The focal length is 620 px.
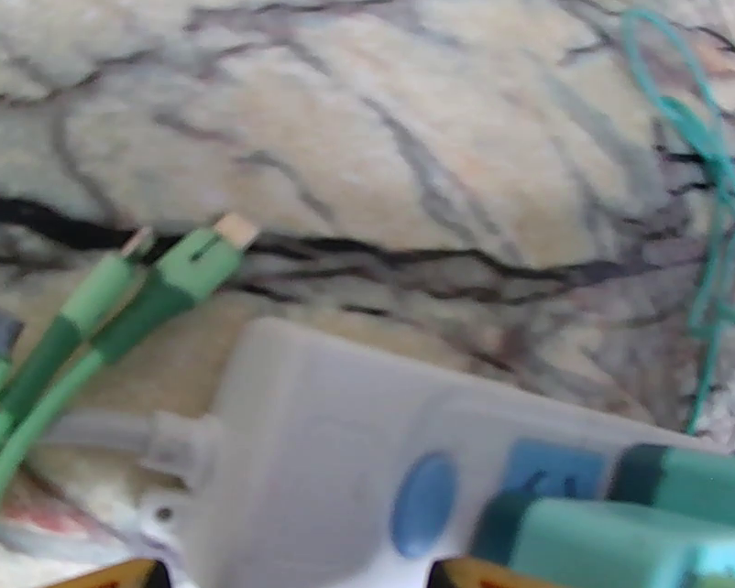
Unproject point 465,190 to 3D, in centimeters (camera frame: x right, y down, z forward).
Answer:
(2.4, -2.5, 14.7)

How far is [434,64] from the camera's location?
14.2cm

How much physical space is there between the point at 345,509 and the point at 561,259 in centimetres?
9.9

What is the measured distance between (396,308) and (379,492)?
4.8 cm

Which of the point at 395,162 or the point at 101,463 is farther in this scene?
the point at 395,162

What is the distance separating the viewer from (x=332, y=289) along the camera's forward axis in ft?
0.43

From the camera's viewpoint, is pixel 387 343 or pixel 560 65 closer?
pixel 387 343

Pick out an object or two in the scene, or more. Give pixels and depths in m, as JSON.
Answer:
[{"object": "white socket strip", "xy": [318, 474], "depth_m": 0.095}]

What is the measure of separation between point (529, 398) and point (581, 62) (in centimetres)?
11.1

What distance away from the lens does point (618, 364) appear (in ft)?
0.59

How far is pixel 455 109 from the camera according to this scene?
14.5 centimetres

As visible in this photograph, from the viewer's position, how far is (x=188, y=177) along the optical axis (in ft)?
0.37

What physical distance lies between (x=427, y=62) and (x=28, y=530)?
137mm

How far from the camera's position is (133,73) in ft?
0.35

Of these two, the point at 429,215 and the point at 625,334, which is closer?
the point at 429,215

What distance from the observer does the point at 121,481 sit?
0.355 ft

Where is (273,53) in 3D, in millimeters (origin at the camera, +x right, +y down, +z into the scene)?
(-19, -51, 122)

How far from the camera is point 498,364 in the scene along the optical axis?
0.15m
